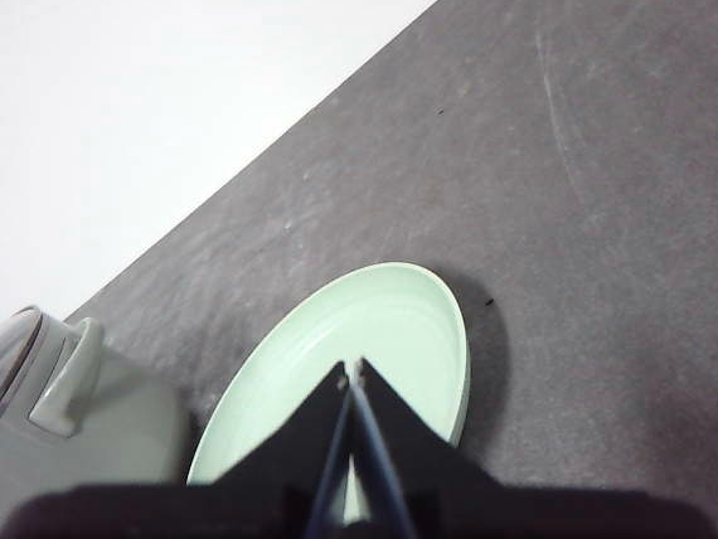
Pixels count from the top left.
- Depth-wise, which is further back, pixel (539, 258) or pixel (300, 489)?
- Pixel (539, 258).
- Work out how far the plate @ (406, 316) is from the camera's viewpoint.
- 32.8 cm.
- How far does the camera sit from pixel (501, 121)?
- 40.7 cm.
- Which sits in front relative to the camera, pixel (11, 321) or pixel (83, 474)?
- Pixel (83, 474).
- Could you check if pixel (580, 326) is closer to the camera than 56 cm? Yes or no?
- Yes.
